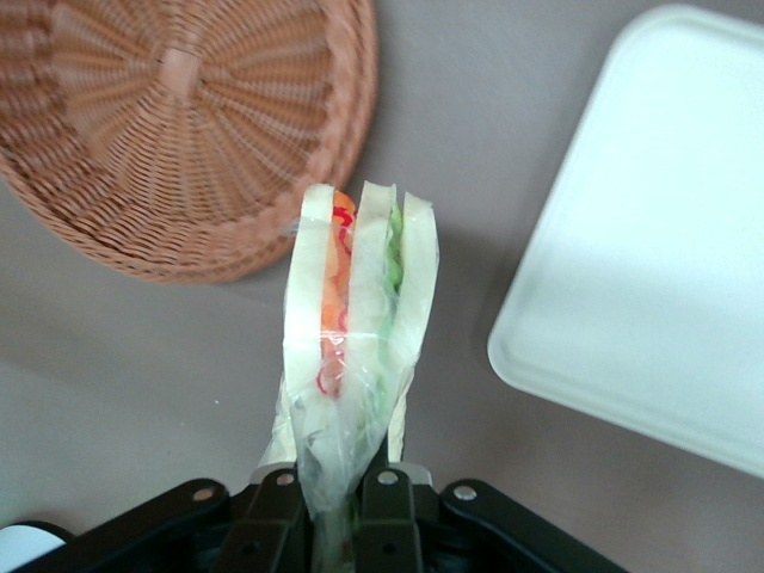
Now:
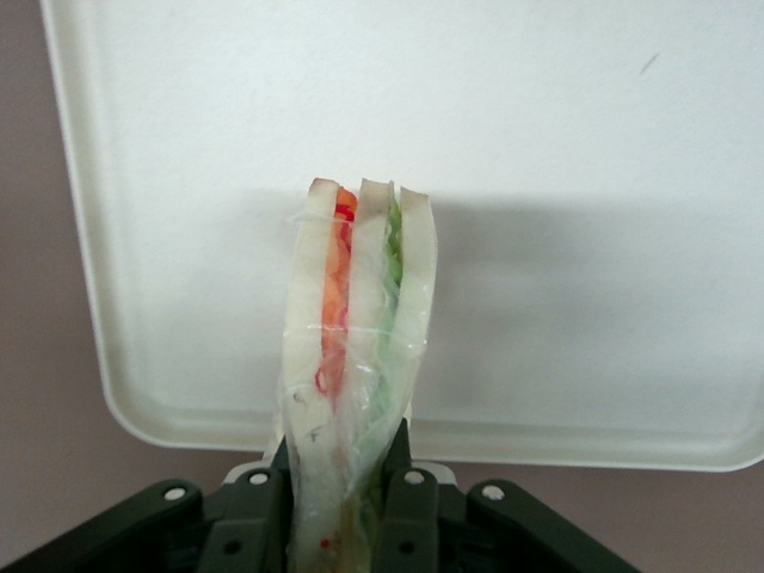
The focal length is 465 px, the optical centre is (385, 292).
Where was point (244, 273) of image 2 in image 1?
[624, 282]
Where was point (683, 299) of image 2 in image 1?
out of view
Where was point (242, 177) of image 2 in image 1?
[660, 219]
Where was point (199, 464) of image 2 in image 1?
[513, 404]
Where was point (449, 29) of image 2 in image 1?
out of view
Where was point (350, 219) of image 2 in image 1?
moved
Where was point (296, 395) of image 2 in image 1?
moved
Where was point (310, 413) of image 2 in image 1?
moved
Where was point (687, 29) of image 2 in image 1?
out of view
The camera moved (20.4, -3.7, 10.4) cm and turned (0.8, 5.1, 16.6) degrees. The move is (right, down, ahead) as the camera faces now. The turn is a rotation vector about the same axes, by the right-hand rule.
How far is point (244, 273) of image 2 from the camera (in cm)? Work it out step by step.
In image 1: (624, 282)
Lens distortion: small
Corrected for the turn = (624, 282) rotated by (-0.8, -5.1, -16.6) degrees = (563, 229)
Disparity in x = 563 − 244 = 319 px
Pixels from centre = 563 − 385 = 178 px
Depth = (focal length × move right − pixels from centre × move ahead) ÷ disparity = (465 × 20.4 − 178 × 10.4) ÷ 319 = (9486 − 1851.2) ÷ 319 = 7634.8 ÷ 319 = 23.9 cm
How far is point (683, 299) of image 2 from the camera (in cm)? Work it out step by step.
In image 1: out of view, so can't triangulate
Estimated depth ≈ 24.0 cm
